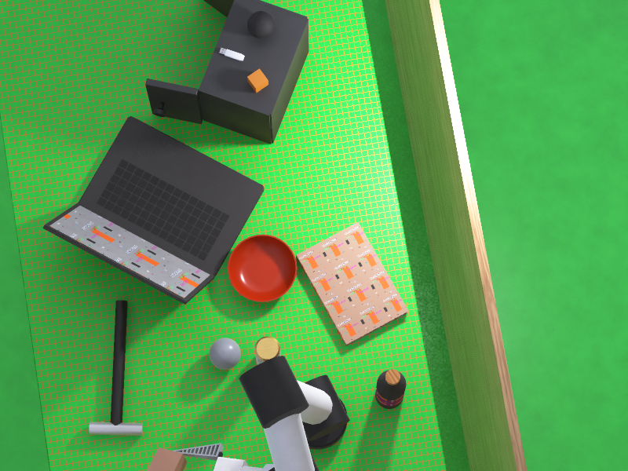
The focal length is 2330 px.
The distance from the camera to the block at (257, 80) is 479 cm.
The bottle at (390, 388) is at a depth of 473 cm.
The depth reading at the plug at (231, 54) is 483 cm.
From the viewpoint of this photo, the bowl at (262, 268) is 496 cm away.
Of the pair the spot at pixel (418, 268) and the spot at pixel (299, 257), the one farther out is the spot at pixel (418, 268).
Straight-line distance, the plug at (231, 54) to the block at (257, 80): 9 cm.
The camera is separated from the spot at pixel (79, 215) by 492 cm.
